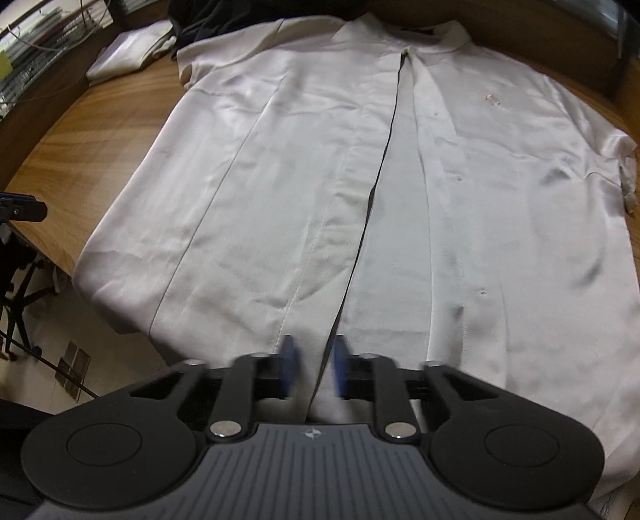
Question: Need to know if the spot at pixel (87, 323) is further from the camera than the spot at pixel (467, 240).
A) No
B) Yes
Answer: B

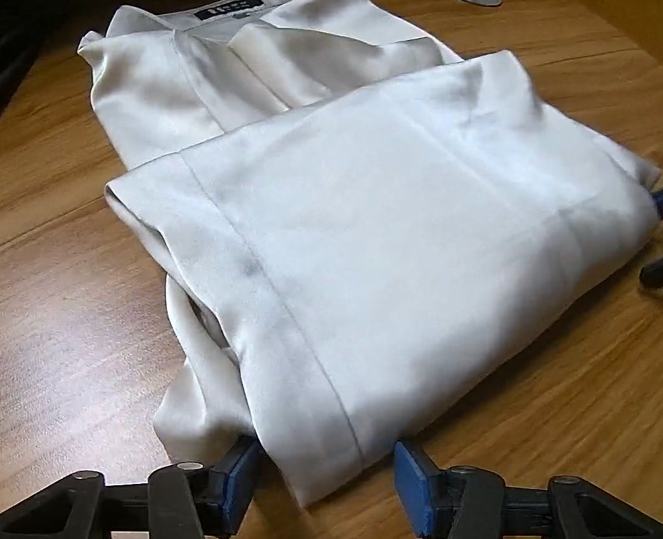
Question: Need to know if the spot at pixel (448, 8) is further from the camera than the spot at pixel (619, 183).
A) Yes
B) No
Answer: A

